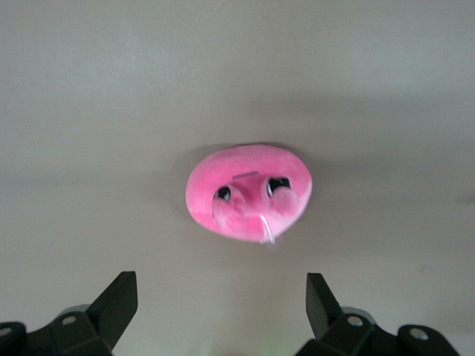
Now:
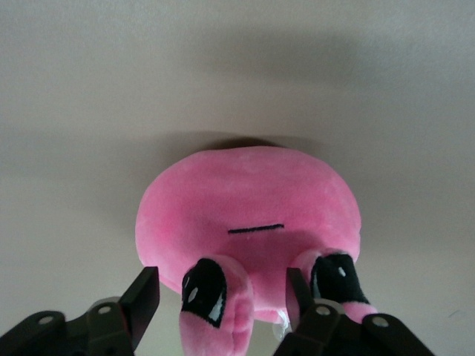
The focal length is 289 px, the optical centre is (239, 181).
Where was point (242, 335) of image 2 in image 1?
[237, 213]
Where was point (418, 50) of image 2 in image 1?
[331, 86]
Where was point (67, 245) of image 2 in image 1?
[141, 225]
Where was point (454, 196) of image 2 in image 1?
[385, 171]
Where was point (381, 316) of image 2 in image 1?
on the gripper
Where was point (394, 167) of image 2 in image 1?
[338, 155]
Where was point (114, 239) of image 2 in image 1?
[170, 218]
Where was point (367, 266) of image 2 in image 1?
[339, 229]
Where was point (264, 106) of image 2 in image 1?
[251, 126]
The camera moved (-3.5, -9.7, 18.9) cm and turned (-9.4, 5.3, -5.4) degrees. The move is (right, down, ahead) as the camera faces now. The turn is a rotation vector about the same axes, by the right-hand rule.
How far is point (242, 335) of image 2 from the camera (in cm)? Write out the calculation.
In image 1: (237, 213)
Lens distortion: small
Without the rotation = (237, 213) rotated by (9.4, -5.3, 5.4) degrees = (209, 164)
Disparity in y = 164 − 335 = -171 px
Pixels from centre = 164 − 181 = -17 px
Depth = (focal length × move down − pixels from centre × move ahead) / disparity = (289 × (-9.7) − (-17) × 18.9) / (-171) = (-2803.3 − (-321.3)) / (-171) = -2482 / (-171) = 14.5 cm
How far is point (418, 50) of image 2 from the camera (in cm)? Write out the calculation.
In image 1: (331, 86)
Lens distortion: small
Without the rotation = (331, 86) rotated by (9.4, -5.3, 5.4) degrees = (319, 42)
Disparity in x = 319 − 418 = -99 px
Pixels from centre = 319 − 239 = 80 px
Depth = (focal length × move right − pixels from centre × move ahead) / disparity = (289 × (-3.5) − 80 × 18.9) / (-99) = (-1011.5 − 1512) / (-99) = -2523.5 / (-99) = 25.5 cm
